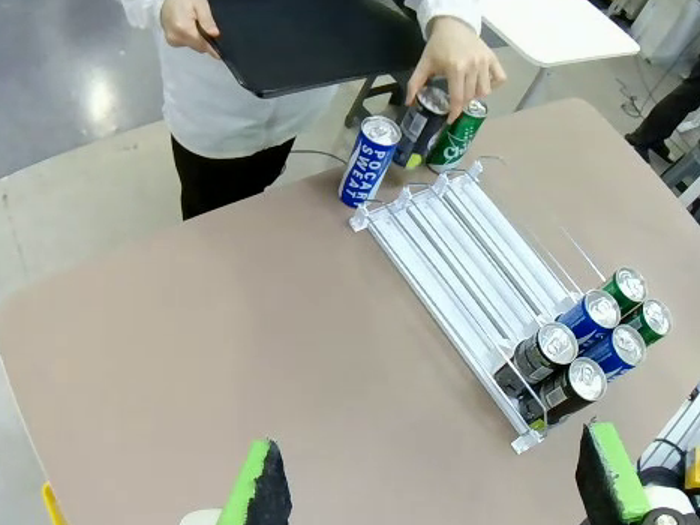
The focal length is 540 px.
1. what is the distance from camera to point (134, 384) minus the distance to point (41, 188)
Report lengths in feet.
around -3.9 ft
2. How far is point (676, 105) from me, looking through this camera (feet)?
around 7.3 ft
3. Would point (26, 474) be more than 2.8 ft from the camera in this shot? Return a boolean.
true
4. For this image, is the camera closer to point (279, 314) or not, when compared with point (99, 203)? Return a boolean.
true
